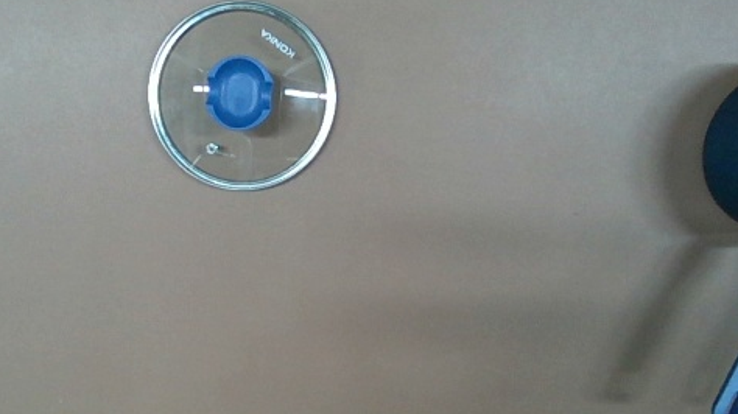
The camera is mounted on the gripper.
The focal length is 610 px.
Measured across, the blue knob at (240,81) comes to 5.4 cm.
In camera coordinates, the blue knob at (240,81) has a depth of 50.6 cm.
